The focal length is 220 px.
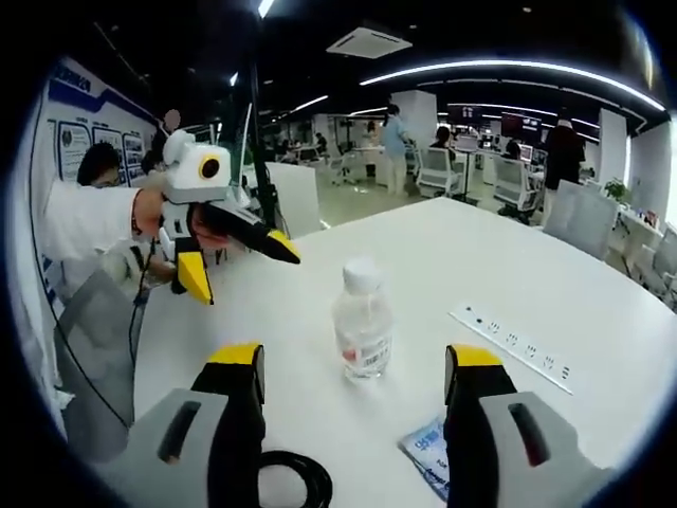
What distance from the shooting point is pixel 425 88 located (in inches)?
168.89

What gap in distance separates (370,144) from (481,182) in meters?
2.772

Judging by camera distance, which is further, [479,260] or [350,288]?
[479,260]

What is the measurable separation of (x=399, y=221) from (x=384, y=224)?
2.17 inches

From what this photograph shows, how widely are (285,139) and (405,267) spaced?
17.696 feet

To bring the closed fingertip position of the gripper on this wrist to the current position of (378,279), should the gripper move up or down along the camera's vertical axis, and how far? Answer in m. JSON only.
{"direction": "up", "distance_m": 0.028}

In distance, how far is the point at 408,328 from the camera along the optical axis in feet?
1.089

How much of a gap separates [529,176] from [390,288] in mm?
2529

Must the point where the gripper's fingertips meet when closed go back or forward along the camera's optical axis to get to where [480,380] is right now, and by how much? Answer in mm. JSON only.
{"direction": "back", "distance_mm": 63}

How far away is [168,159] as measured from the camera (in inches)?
6.46

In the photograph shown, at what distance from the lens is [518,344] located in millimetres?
259

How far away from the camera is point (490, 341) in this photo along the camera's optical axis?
0.920 feet

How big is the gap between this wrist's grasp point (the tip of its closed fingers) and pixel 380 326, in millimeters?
70

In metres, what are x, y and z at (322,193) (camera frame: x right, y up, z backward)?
(-0.545, 1.033, -4.196)

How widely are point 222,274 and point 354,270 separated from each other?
1.486 ft

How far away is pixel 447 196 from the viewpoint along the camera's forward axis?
2.730 metres

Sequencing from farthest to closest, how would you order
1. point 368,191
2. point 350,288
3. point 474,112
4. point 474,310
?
point 368,191
point 474,112
point 474,310
point 350,288

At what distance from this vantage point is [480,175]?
169.62 inches

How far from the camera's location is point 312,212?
82.68 inches

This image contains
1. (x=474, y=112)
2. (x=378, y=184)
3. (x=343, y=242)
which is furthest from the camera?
(x=378, y=184)

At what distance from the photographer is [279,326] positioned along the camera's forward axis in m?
0.349

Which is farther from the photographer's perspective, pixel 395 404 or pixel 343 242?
pixel 343 242

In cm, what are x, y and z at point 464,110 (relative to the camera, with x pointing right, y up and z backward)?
(167.5, 199.7, -251.4)

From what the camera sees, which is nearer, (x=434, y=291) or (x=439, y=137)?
(x=434, y=291)

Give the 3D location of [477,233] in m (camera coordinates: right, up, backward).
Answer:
(0.398, 0.042, -0.621)

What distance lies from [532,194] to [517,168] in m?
0.400

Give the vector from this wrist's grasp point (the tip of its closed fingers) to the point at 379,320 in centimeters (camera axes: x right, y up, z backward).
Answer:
(1.4, -1.0, -6.5)
